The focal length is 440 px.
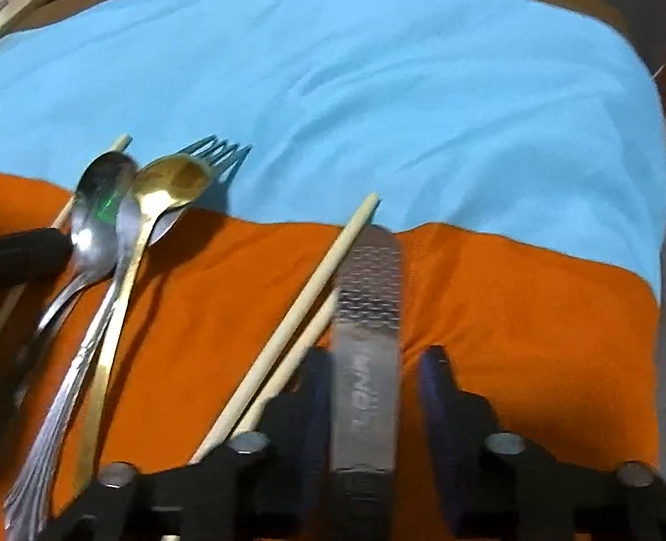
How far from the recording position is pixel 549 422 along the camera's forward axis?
108 mm

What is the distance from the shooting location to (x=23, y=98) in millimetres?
199

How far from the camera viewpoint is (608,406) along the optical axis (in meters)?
0.11

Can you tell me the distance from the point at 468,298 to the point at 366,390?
0.146 feet

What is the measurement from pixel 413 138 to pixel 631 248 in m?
0.09

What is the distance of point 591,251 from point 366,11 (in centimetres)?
14.8

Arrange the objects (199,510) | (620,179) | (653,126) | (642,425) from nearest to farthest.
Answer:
(199,510) < (642,425) < (620,179) < (653,126)

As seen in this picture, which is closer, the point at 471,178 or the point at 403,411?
the point at 403,411

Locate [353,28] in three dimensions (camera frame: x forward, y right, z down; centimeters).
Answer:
(18.0, 0.8, -11.2)

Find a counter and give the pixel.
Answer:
(18, 1)

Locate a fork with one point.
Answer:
(214, 153)

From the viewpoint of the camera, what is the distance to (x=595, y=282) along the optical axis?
128mm

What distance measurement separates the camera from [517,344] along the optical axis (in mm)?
120

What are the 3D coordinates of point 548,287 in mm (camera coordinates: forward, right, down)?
(128, 69, 6)

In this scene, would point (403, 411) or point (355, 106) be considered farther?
point (355, 106)

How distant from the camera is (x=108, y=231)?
0.14 meters

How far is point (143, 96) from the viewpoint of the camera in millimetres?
187

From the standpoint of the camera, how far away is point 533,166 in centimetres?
14.3
